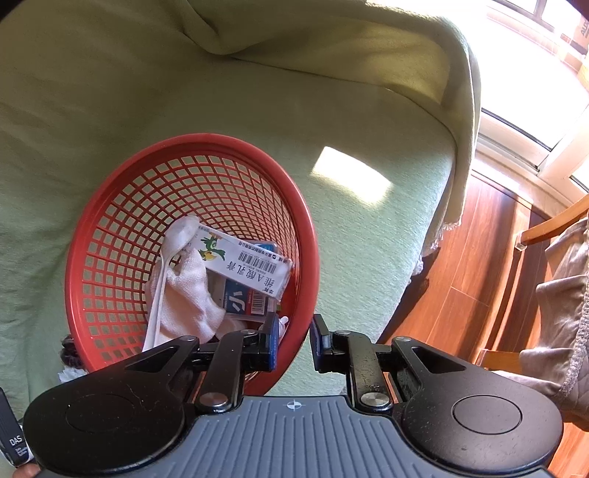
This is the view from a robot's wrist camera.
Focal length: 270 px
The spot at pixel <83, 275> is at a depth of 0.16 m.
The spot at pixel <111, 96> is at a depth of 0.36 m.
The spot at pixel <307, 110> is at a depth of 0.39 m.
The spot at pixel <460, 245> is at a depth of 0.68 m.
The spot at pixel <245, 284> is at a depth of 0.17 m.
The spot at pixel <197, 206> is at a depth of 0.21 m.
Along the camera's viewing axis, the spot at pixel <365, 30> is 0.29 m out.
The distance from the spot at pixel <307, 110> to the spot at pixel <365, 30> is 0.16 m.
